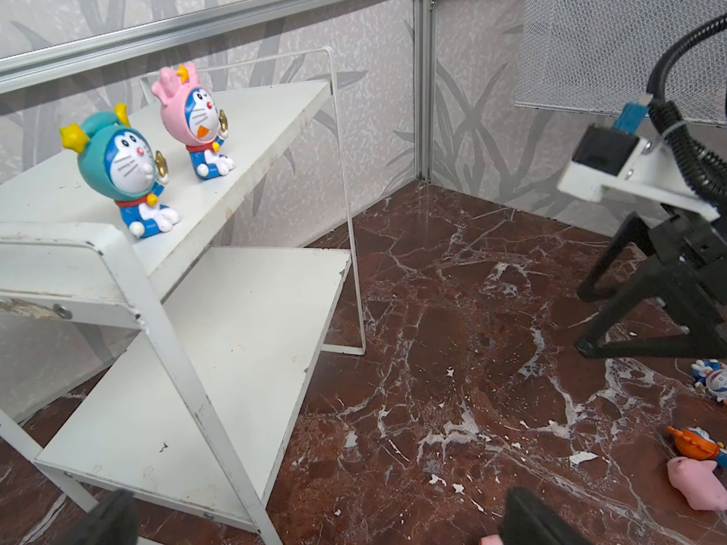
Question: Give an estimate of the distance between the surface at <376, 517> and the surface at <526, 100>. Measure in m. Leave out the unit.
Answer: 0.658

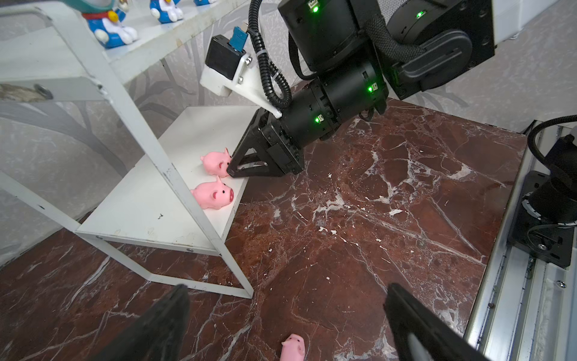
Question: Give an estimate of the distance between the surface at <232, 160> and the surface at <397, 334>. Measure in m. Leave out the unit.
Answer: 0.226

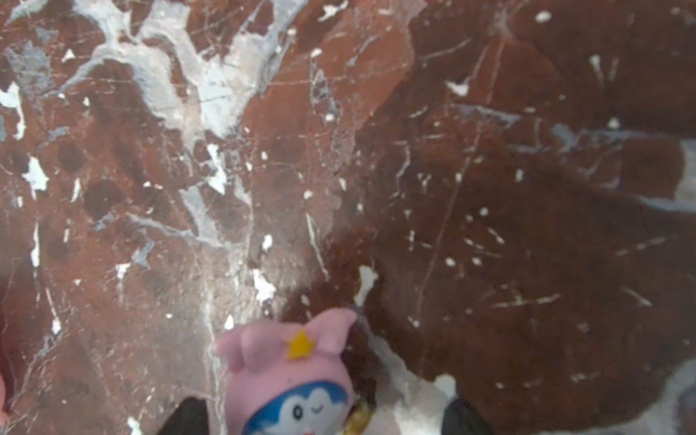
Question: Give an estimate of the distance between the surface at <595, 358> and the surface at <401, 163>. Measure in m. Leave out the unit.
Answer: 0.057

